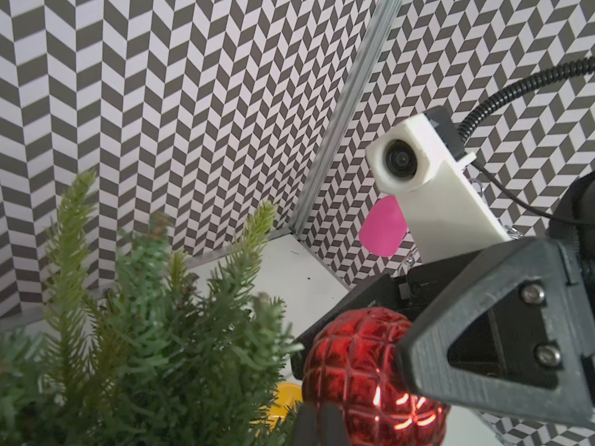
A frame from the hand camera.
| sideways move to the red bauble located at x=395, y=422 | right: 0.031 m |
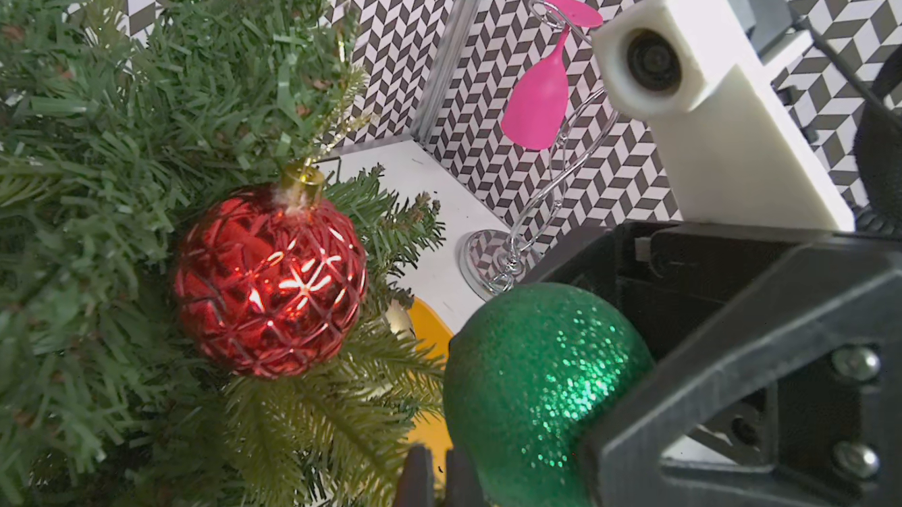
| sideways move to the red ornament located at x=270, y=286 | left: 0.033 m |
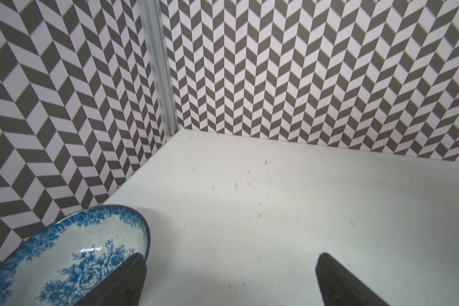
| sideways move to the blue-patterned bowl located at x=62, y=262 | left: 0.192 m |
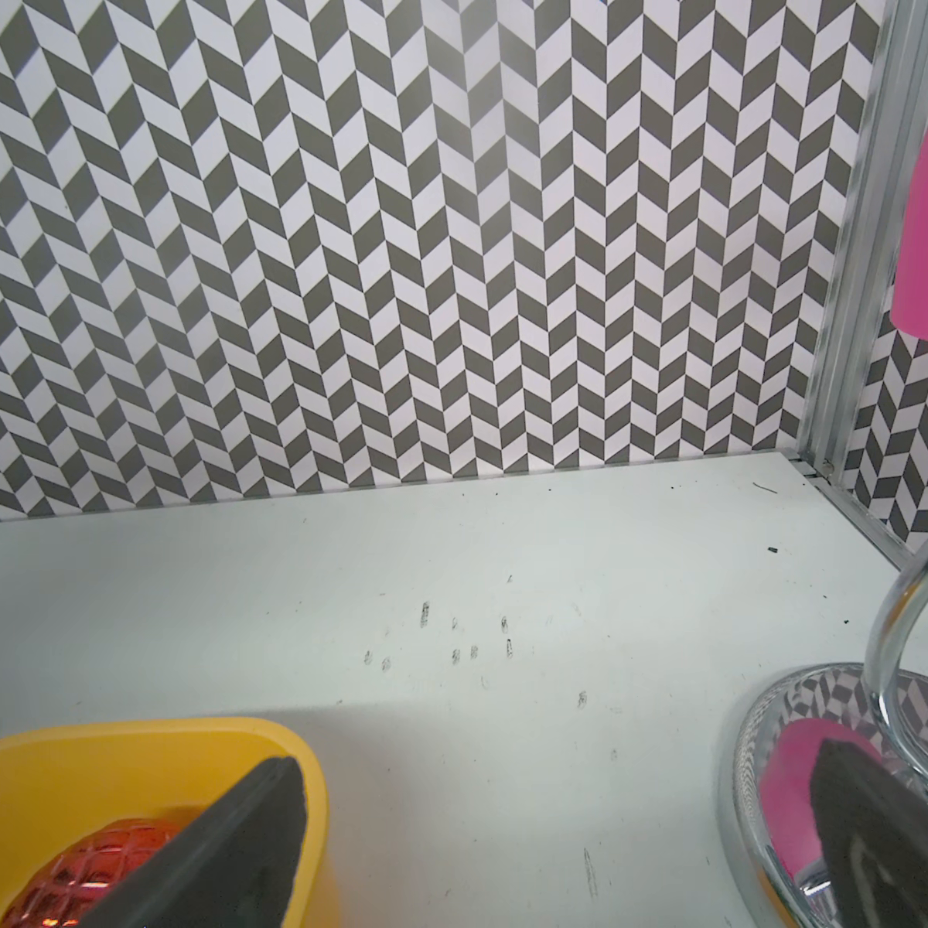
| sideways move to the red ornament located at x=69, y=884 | left: 0.165 m |
